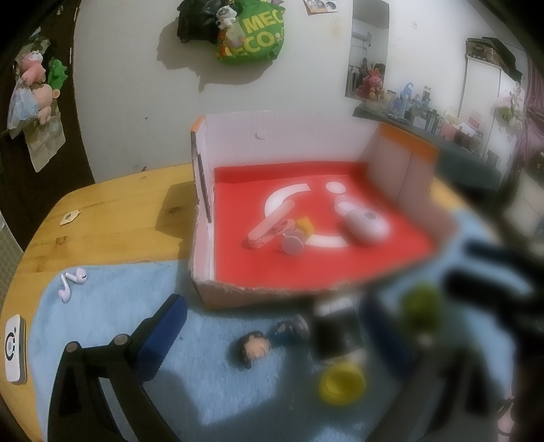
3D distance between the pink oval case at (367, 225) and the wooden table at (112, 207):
376 millimeters
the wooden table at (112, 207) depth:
272 millimeters
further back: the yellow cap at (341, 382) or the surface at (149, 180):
The surface at (149, 180)
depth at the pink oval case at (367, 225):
203 millimeters
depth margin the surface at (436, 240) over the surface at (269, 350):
69 millimeters
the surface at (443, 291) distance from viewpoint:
88 millimeters
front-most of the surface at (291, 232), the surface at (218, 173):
The surface at (291, 232)
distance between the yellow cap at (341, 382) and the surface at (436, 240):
210 millimeters
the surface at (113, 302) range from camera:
149 millimeters
